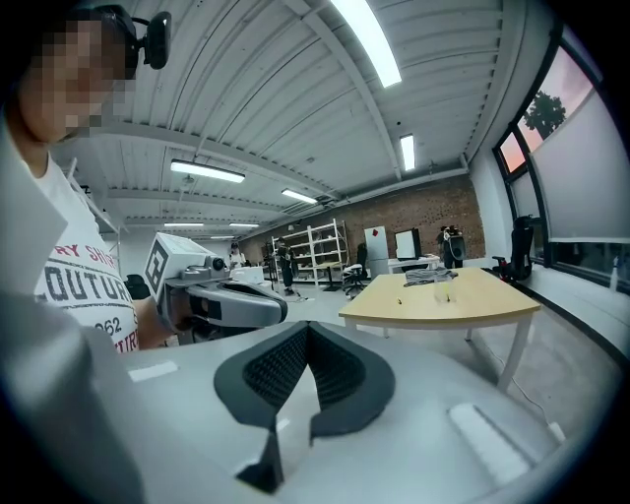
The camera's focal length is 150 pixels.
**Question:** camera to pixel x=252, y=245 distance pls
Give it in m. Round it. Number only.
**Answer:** 5.8

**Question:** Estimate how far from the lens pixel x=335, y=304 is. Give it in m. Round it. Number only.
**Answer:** 3.0

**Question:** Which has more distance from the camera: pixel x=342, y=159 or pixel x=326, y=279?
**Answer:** pixel x=326, y=279

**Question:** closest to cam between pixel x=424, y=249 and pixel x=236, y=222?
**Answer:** pixel x=424, y=249

